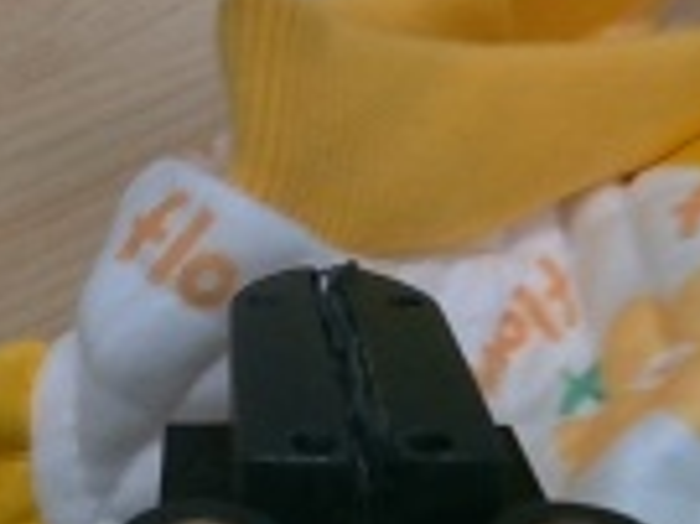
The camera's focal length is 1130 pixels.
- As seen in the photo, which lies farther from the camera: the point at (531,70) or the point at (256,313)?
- the point at (531,70)
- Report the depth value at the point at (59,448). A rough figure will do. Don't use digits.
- ninety-eight millimetres
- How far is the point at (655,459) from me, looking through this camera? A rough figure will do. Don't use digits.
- one hundred four millimetres
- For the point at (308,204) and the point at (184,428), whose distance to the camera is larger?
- the point at (308,204)
